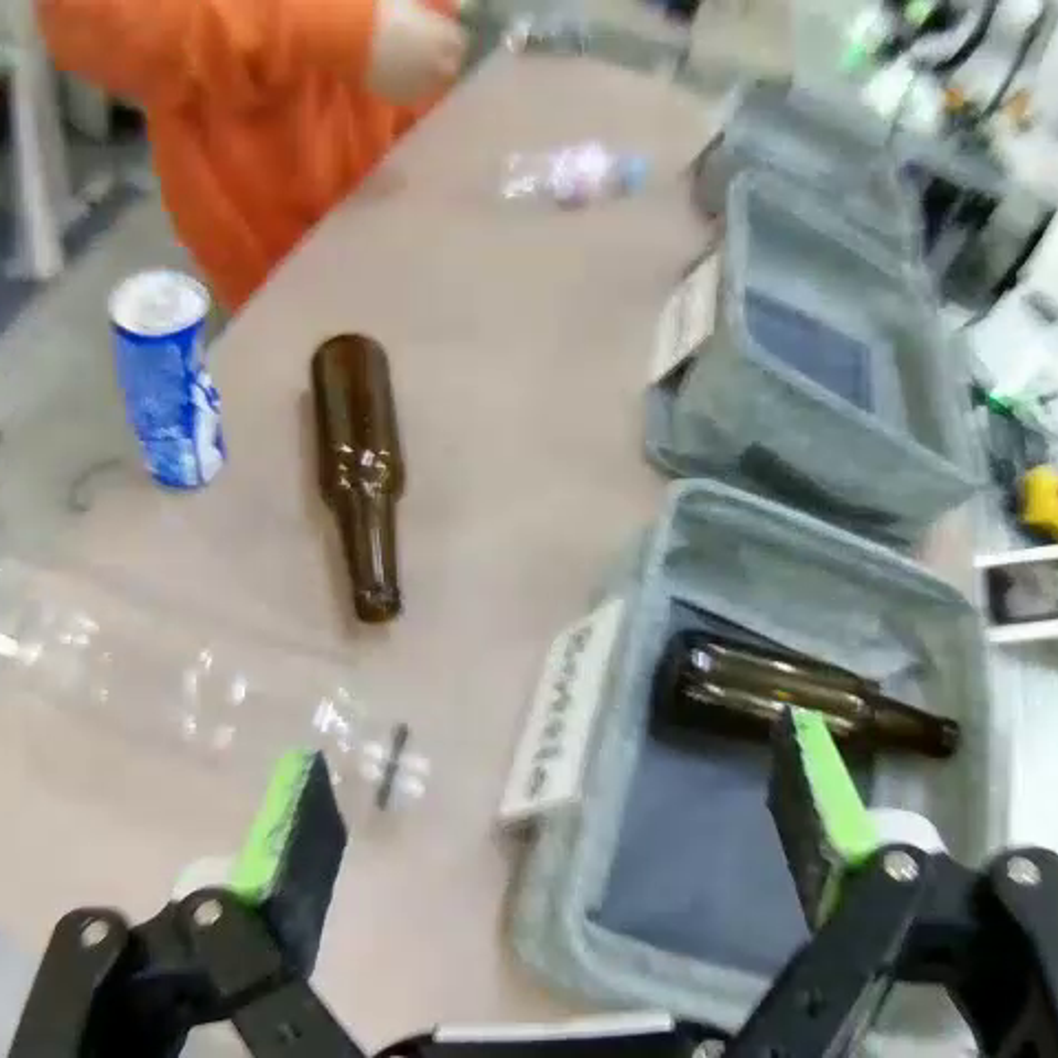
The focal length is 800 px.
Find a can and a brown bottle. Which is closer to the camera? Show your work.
Can: pixel (157, 309), depth ≈ 36.9 cm
Brown bottle: pixel (360, 441), depth ≈ 45.0 cm
Comparison: 36.9 < 45.0
Closer: can
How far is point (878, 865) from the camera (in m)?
0.093
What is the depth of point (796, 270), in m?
0.683
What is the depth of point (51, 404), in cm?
154.2
